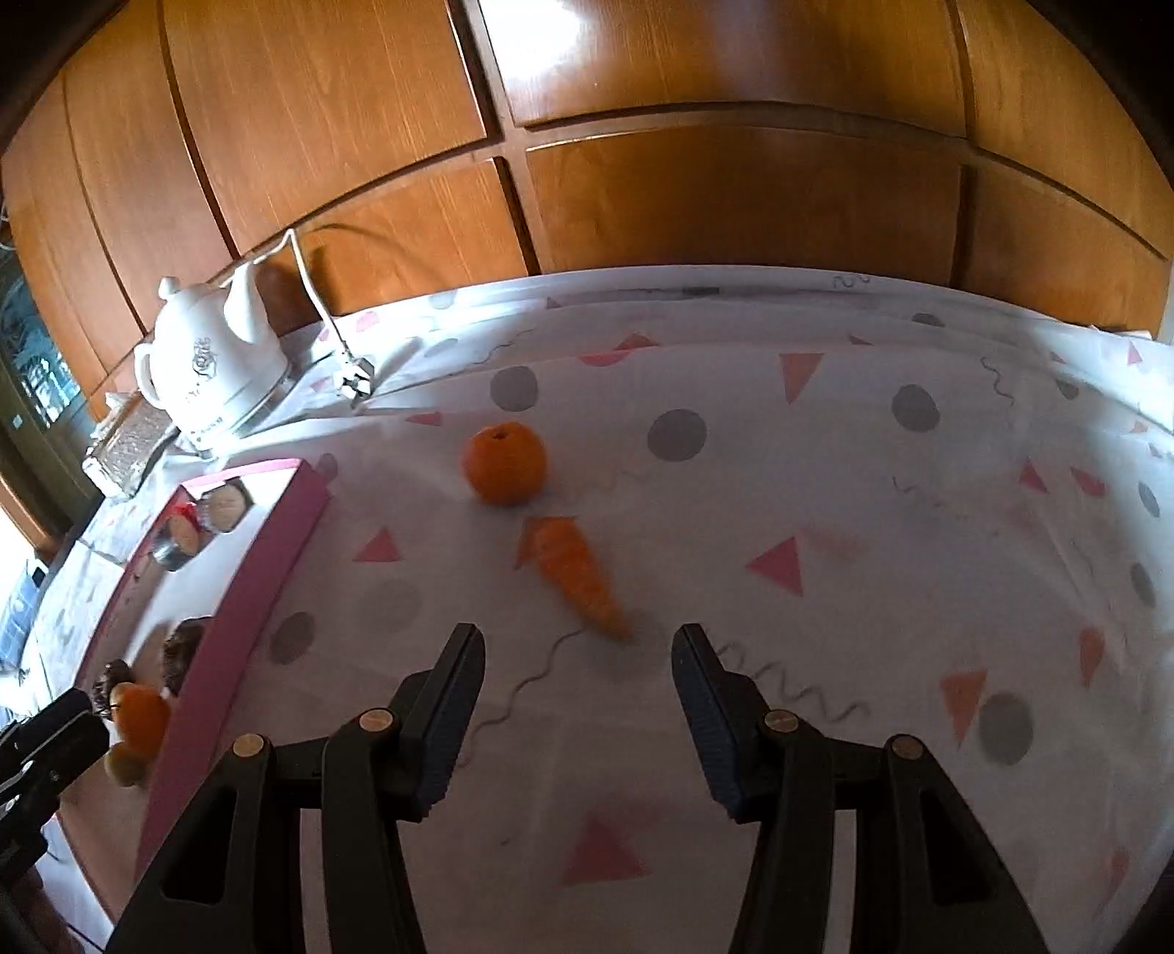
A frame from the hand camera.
- the pink-rimmed shallow tray at (250, 581) camera depth: 18 centimeters
- the round orange at (503, 455) distance from lens: 20 centimeters
- the carrot at (564, 558) depth (from camera): 17 centimeters
- required jaw opening for the round orange at (503, 455): 4 centimeters
